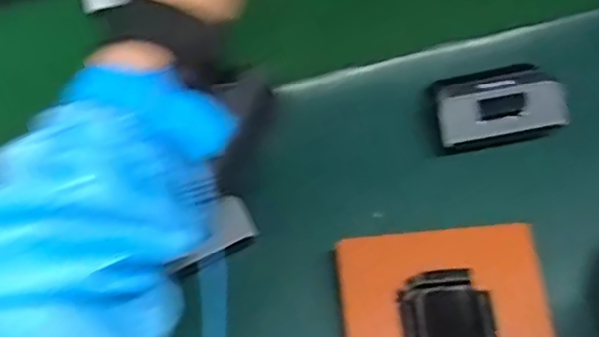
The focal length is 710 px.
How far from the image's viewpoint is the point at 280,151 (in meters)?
0.486

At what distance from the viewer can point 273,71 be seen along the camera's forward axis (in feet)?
2.366

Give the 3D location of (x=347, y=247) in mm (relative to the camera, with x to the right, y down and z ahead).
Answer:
(27, 45, 406)

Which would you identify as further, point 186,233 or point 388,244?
point 388,244

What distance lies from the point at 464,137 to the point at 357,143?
8.3 cm

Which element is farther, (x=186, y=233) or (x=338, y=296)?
(x=338, y=296)

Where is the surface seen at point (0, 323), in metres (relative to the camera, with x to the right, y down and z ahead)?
(-0.100, 0.052, 0.232)

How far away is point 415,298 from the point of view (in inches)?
15.71

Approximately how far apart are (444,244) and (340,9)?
312mm

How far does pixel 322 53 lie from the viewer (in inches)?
26.93

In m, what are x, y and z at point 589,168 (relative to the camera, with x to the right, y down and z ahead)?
(0.192, 0.000, 0.474)

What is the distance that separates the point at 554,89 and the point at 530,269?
0.113m

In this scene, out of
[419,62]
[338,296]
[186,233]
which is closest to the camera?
[186,233]

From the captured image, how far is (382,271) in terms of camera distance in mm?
402

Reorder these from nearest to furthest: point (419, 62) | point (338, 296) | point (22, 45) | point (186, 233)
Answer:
point (186, 233)
point (338, 296)
point (419, 62)
point (22, 45)

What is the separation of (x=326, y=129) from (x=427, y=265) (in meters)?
0.129

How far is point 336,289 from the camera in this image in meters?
0.403

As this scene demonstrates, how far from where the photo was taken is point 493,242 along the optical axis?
0.399 metres

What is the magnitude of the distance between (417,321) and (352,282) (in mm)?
42

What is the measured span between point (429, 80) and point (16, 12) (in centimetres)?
51.5

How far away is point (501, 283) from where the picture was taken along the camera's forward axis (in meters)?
0.395

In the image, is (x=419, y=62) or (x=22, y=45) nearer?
(x=419, y=62)

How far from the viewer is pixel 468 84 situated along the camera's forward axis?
0.442 metres
